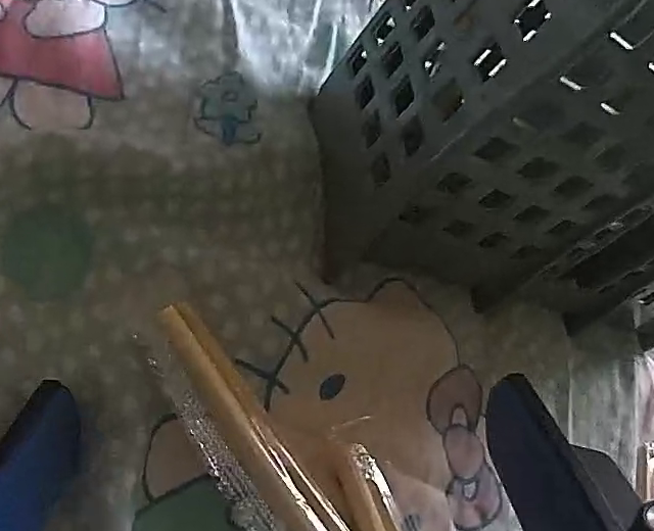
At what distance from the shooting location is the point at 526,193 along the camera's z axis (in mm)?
149

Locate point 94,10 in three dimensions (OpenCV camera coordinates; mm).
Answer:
(-63, -70, 155)

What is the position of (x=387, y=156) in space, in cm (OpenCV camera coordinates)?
(1.5, -2.7, 15.4)

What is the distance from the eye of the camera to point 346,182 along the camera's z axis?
0.550 feet

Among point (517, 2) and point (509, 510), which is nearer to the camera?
point (517, 2)

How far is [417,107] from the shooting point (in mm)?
147

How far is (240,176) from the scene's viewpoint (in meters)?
0.157

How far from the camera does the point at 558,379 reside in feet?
0.654

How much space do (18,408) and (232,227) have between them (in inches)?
2.65

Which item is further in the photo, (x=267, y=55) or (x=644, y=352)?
(x=644, y=352)

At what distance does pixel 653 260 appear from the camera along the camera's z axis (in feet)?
0.613

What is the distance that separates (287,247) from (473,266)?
0.057 metres

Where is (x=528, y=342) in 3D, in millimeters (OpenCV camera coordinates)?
(66, 25, 198)

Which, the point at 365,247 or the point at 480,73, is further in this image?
the point at 365,247

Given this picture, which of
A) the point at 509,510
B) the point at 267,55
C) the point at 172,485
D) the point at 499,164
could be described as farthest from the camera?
the point at 267,55

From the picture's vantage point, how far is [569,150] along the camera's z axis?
134 millimetres

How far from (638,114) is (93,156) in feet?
0.400

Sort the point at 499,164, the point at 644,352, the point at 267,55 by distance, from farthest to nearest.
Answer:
1. the point at 644,352
2. the point at 267,55
3. the point at 499,164

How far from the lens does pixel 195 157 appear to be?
151 mm

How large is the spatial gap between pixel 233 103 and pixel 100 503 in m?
0.109

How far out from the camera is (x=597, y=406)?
0.205 metres

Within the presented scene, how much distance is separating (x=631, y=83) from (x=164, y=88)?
0.113 metres

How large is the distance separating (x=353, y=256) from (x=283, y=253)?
0.058ft
